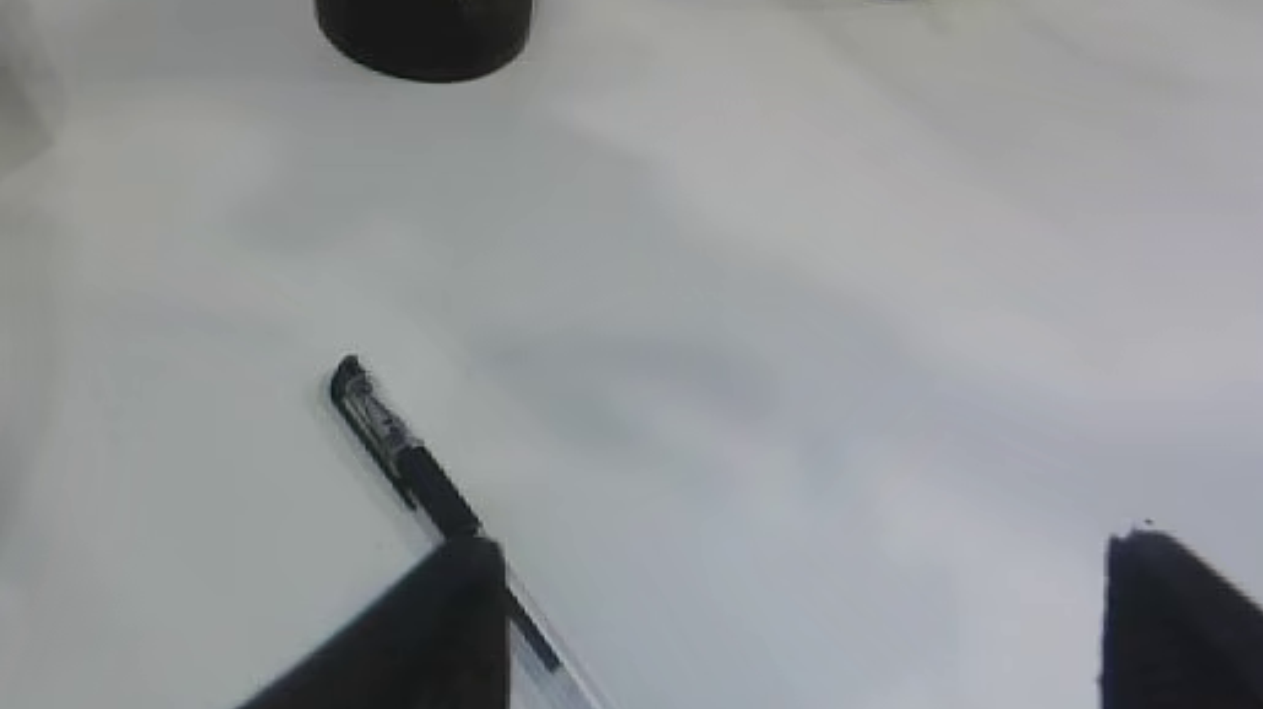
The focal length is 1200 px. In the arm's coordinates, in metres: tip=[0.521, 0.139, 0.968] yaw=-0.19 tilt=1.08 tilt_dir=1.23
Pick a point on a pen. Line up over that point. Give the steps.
Pen: pixel (405, 462)
Going straight down, the gripper lands: below the picture
Gap right in the picture ≈ -0.057 m
Gap up in the picture ≈ 0.128 m
Picture right, in the arm's axes = (cos(yaw), sin(yaw)) = (cos(-0.19), sin(-0.19)) = (0.982, -0.189)
Picture up, in the arm's axes = (-sin(yaw), cos(yaw)) = (0.189, 0.982)
Move = gap right · picture right + gap up · picture up = -0.057 · (0.982, -0.189) + 0.128 · (0.189, 0.982) = (-0.032, 0.136) m
Target = tip + move = (0.521, 0.139) + (-0.032, 0.136) = (0.489, 0.275) m
Distance to move = √((-0.032)² + 0.136²) = 0.140 m
Lined up before moving (within 0.02 m)? 0.140 ≥ 0.02, so no
